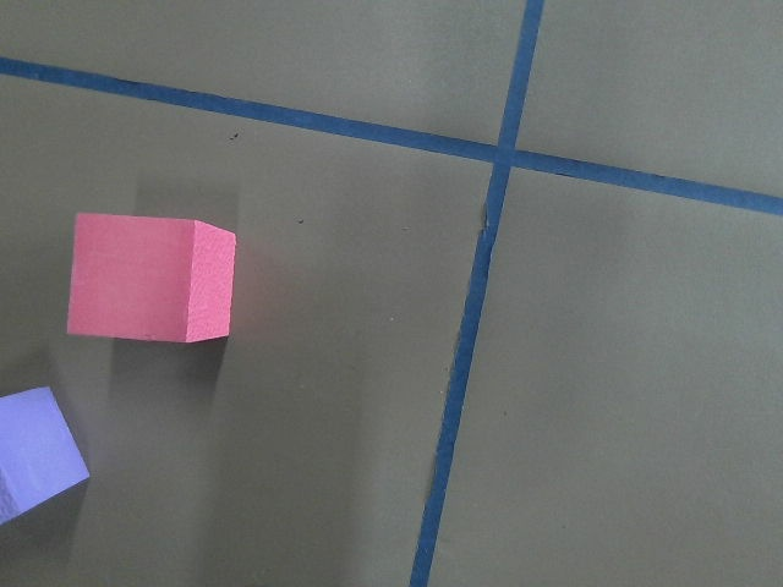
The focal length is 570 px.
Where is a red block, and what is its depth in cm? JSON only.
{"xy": [148, 275], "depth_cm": 27.7}
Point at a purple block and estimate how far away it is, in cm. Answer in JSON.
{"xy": [37, 446], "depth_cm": 31.1}
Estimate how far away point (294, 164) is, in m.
0.34
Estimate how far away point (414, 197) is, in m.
0.33
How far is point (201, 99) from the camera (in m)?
0.34
